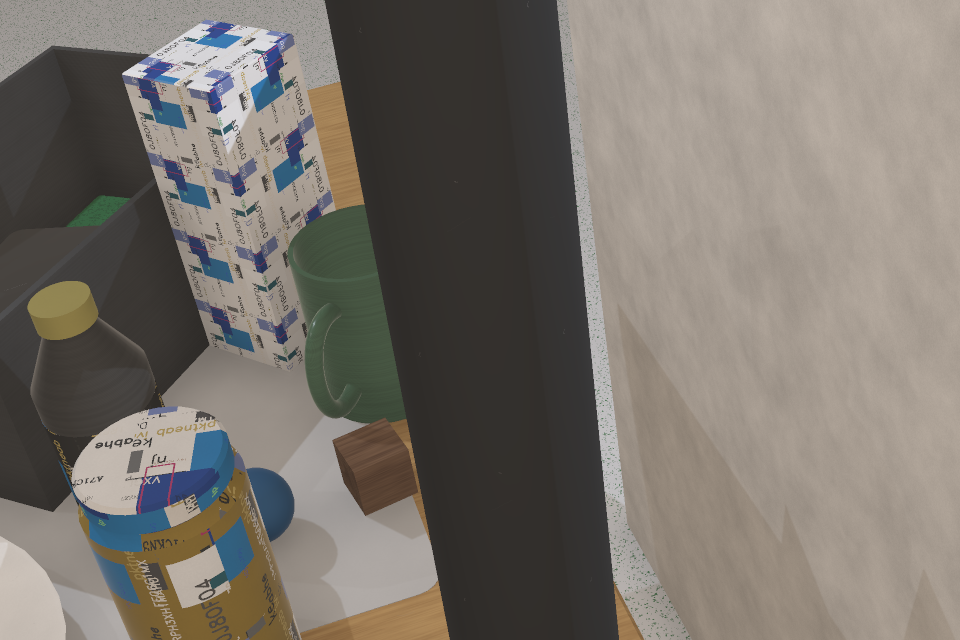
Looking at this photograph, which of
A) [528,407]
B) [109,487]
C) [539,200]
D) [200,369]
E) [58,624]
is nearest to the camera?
[539,200]

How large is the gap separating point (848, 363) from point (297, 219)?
0.34 m

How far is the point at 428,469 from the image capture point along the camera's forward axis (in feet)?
1.00

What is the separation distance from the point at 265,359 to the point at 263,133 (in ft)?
0.49

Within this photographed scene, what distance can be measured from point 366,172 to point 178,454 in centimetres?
34.9

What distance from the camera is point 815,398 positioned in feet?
2.96

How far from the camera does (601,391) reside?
1.75 metres

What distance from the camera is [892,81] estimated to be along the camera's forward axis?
0.68 m

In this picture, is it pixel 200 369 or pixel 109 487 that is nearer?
pixel 109 487

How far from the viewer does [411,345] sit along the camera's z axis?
284 millimetres

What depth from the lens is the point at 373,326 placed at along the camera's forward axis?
764 millimetres

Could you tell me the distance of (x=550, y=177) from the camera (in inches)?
10.44

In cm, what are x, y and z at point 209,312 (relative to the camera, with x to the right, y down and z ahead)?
(-16.6, -0.5, 86.8)

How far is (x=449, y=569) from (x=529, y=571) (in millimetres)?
20

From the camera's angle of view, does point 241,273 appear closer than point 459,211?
No

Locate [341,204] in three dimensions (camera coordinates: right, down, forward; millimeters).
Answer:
(-99, -82, 1007)

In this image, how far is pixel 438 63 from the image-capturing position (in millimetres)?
243

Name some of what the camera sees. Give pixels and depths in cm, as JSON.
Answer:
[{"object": "box", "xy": [235, 177], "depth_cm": 77.5}, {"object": "block", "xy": [375, 466], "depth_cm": 73.2}]
